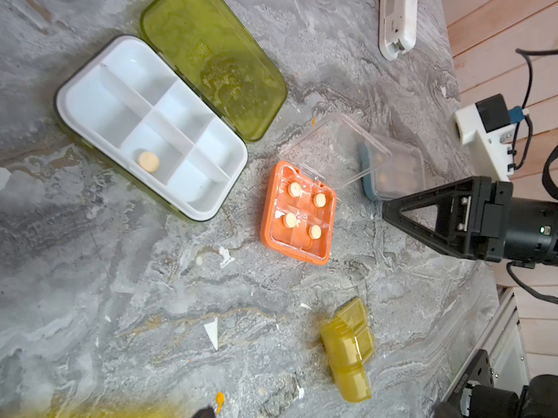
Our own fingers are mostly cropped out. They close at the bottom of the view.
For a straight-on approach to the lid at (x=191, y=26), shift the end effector 9.2 cm to the left and 11.6 cm up.
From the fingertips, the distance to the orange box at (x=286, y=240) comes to 15.8 cm.
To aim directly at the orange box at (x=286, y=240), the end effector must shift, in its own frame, down.
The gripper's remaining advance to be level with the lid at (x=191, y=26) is 19.4 cm.
